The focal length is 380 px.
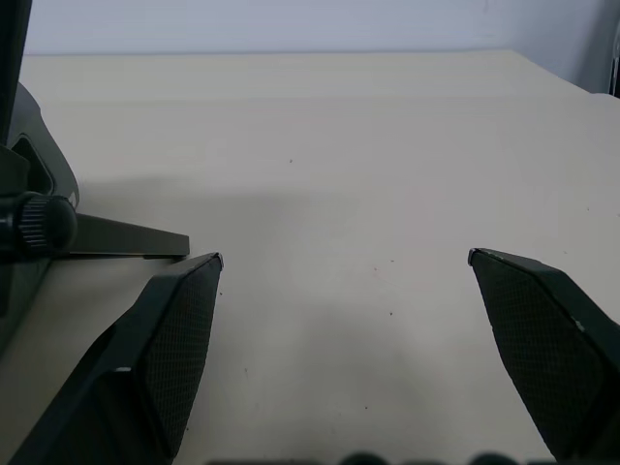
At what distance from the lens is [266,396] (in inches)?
5.02

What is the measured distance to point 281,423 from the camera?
0.398ft

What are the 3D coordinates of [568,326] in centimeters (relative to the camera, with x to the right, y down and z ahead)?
(4.7, 1.7, 6.7)

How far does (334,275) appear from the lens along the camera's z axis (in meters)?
0.167

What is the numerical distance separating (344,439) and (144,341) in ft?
0.270

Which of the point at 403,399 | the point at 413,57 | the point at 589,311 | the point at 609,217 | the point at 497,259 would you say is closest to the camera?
the point at 589,311

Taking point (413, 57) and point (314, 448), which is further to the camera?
point (413, 57)

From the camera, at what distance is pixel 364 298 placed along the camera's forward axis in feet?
0.517

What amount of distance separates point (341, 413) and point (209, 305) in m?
0.063

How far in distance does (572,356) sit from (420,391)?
0.069m

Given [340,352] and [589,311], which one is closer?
[589,311]

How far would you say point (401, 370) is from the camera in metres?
0.134

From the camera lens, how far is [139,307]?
0.069 meters

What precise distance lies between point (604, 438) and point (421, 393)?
0.069m

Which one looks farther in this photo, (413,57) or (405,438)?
(413,57)

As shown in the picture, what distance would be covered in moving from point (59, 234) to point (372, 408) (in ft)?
0.343

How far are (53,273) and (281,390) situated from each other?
11.7cm

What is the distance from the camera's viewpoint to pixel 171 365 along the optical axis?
0.070 meters

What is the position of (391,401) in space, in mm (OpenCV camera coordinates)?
(29, 56, 126)

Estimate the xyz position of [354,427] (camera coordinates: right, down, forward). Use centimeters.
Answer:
(1.6, 6.2, 12.1)

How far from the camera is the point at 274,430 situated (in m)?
0.120

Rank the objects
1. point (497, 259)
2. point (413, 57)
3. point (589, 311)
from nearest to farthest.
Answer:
point (589, 311) → point (497, 259) → point (413, 57)

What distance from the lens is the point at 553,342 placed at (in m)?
0.070
